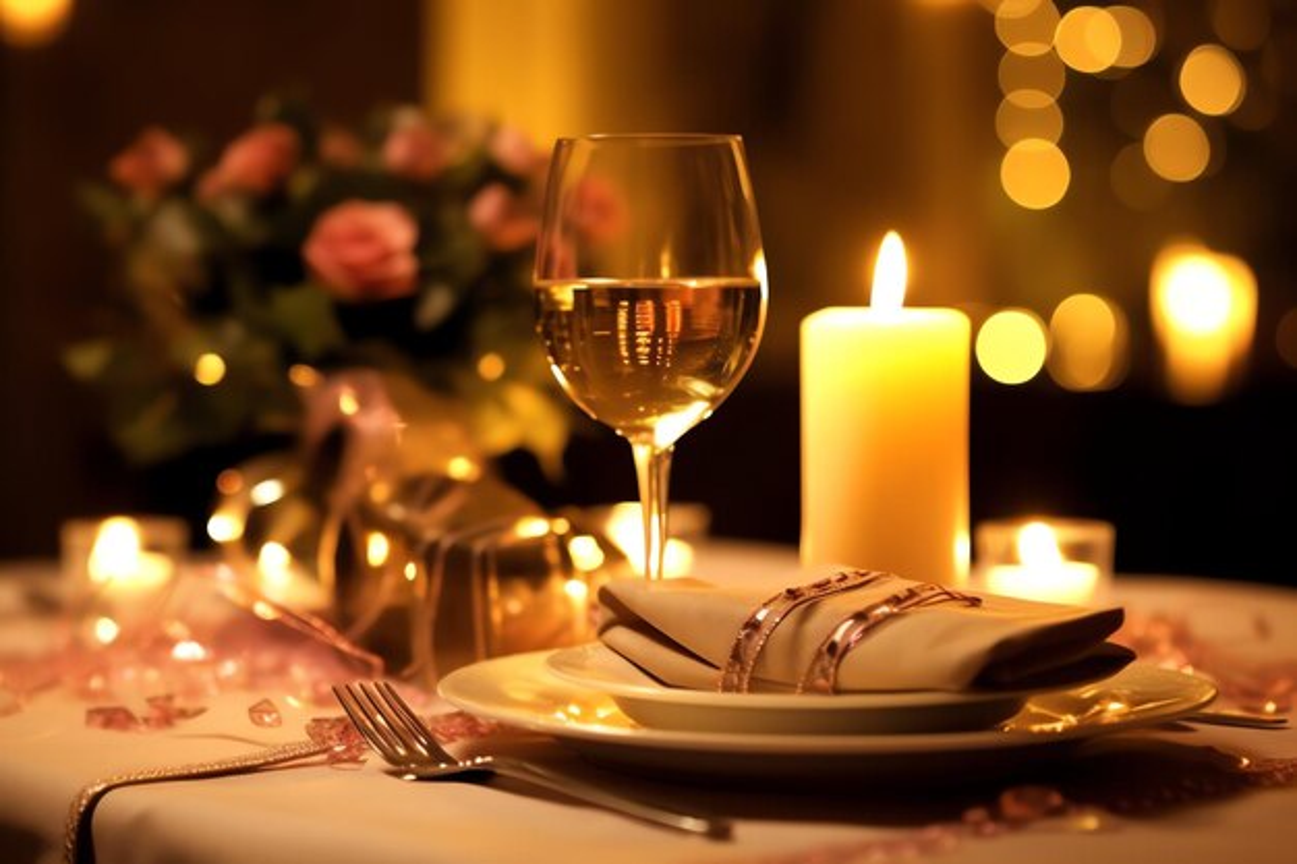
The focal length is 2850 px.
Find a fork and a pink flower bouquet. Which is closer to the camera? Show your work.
Fork: pixel (442, 765), depth ≈ 99.7 cm
Pink flower bouquet: pixel (322, 278), depth ≈ 154.9 cm
Comparison: 99.7 < 154.9
Closer to the camera: fork
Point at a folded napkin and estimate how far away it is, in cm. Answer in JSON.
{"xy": [881, 657], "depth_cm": 96.0}
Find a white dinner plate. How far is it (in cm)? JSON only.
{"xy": [811, 751], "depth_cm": 92.7}
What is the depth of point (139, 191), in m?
1.71
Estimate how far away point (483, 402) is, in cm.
164.1
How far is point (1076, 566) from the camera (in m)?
1.33
